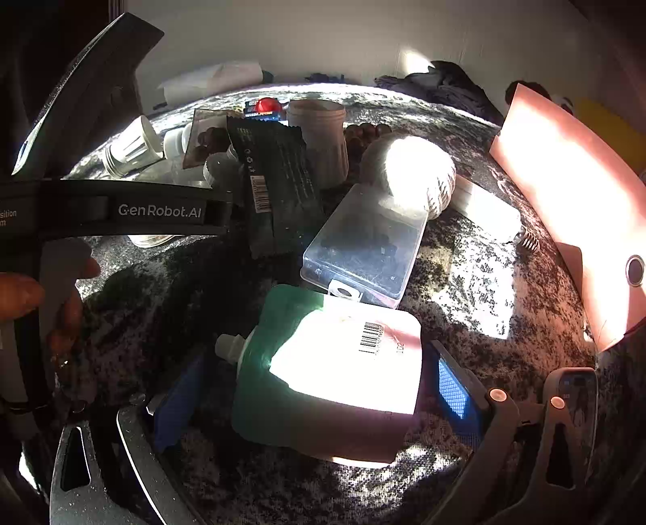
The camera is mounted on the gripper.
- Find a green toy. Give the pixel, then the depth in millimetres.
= not found
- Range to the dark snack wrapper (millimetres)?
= 126
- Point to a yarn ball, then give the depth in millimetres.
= <416, 169>, 127 mm
